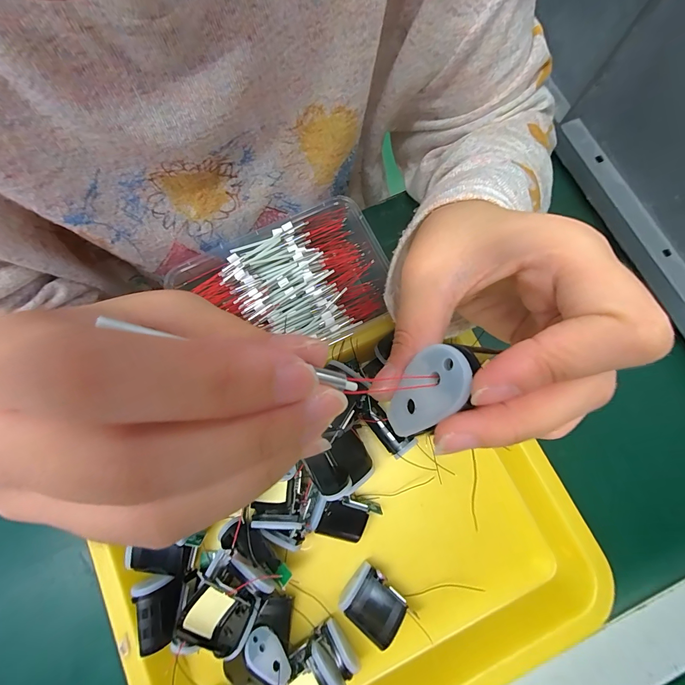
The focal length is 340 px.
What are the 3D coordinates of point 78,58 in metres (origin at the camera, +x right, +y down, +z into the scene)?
(-0.116, -0.125, 0.151)

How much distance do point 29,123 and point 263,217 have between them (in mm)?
142

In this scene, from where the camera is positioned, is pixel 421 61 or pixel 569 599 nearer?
pixel 421 61

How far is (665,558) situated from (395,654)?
0.738 feet

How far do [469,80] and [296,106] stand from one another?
11.5 centimetres

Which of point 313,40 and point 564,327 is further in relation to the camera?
point 313,40

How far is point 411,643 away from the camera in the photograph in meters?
0.245

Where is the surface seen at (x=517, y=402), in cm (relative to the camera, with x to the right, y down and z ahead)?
(4.8, 1.7, 9.4)

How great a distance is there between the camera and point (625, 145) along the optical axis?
28.6cm

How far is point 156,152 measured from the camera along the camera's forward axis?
0.189 metres

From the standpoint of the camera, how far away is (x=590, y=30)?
27.3cm

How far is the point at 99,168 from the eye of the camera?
19.2 centimetres

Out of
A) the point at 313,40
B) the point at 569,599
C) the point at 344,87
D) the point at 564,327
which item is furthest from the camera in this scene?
the point at 569,599

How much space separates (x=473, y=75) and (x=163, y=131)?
0.194 m

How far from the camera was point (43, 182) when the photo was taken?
0.577ft

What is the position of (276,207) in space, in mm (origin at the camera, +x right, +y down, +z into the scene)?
(-53, -108, 273)

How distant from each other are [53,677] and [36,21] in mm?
418

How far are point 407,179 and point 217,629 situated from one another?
0.397 m

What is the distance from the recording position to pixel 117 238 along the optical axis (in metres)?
0.220

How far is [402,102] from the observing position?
0.241 metres

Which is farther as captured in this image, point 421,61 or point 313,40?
point 421,61

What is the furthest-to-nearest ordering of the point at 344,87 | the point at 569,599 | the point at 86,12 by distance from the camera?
the point at 569,599 > the point at 344,87 > the point at 86,12

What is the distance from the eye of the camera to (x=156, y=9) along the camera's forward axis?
0.447 ft
